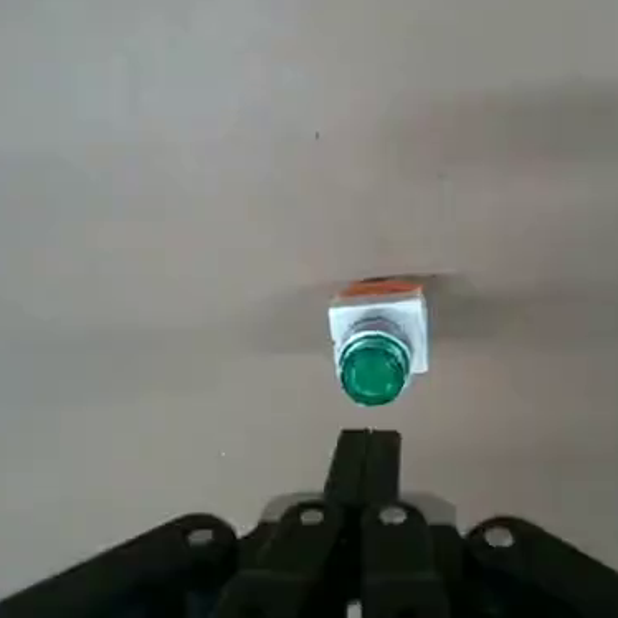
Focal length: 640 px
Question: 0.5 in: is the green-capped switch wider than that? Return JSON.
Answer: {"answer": true}

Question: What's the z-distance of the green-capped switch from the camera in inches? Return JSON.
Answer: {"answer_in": 8.6}

